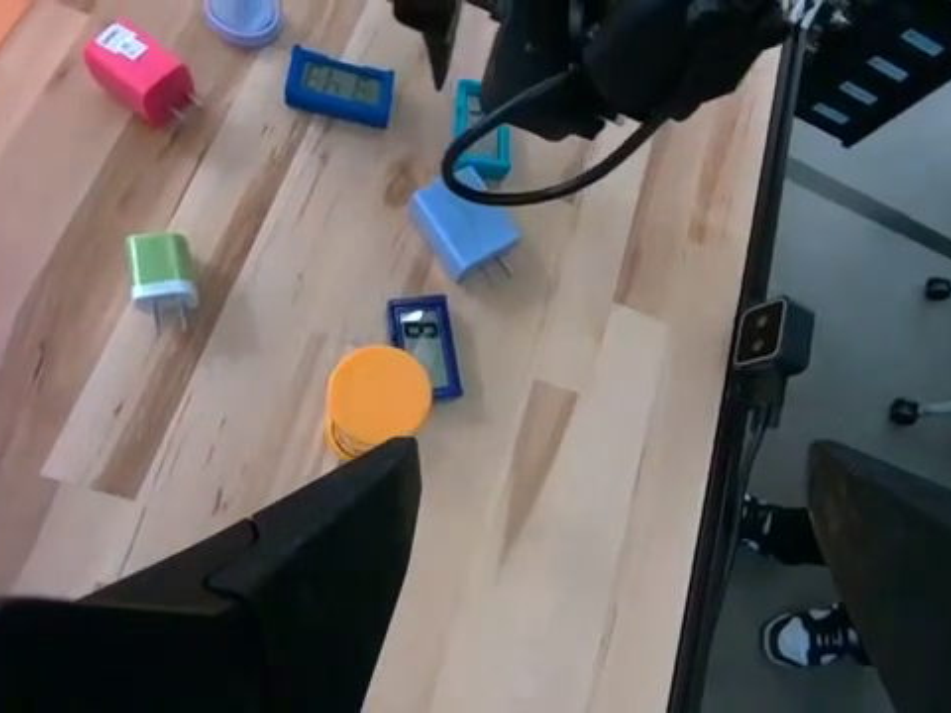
(1) On the horizontal interval spanning the centers of the red block at [137, 70] and the blue rectangle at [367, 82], which end, right or left, is the blue rectangle at?
Solution: Right.
(2) In a mirrored, selfie-style preview of this shot, which way from the red block at [137, 70] is the blue rectangle: left or right?
Solution: Left.
